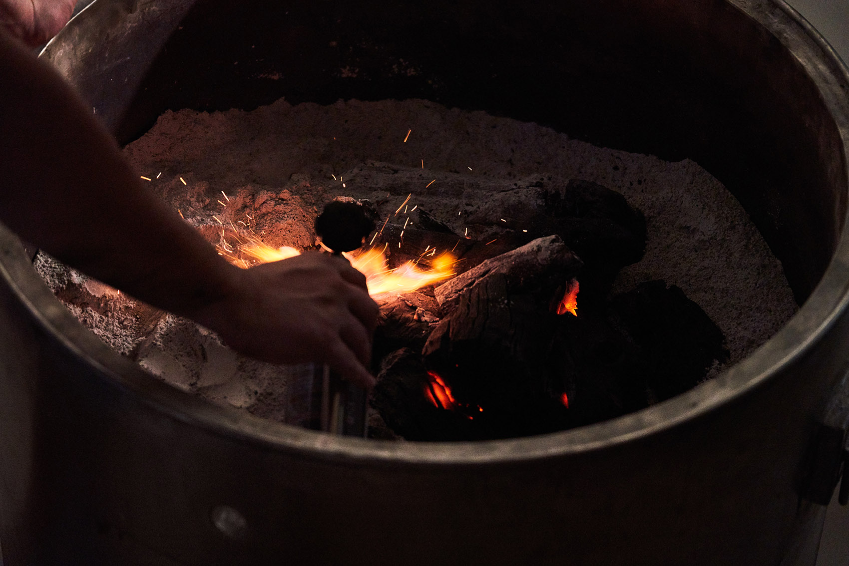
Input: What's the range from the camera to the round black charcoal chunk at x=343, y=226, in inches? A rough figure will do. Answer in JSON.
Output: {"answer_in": 36}
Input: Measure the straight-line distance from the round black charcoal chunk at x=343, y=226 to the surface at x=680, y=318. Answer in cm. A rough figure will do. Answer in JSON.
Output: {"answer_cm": 31}
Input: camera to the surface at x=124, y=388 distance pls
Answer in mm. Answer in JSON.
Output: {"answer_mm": 731}
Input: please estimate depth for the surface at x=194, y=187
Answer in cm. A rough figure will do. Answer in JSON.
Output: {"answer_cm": 113}
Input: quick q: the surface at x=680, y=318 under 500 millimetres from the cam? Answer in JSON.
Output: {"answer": false}
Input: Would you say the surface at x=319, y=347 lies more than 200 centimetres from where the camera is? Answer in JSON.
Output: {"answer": false}
